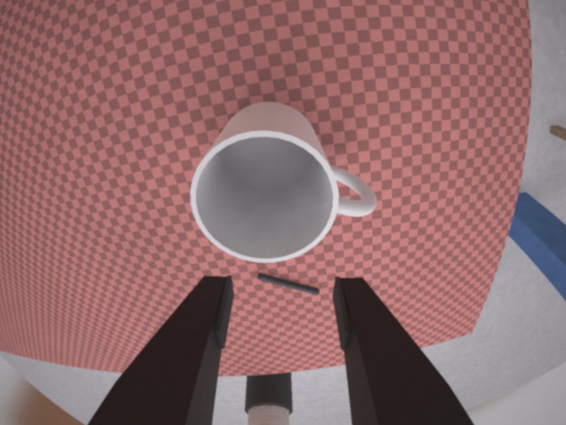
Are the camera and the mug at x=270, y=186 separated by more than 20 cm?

Yes

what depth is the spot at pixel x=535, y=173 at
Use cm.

123.5 cm

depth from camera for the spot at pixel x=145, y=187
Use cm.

24.9 cm

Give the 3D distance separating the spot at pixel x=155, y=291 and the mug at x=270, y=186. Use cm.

19.3 cm

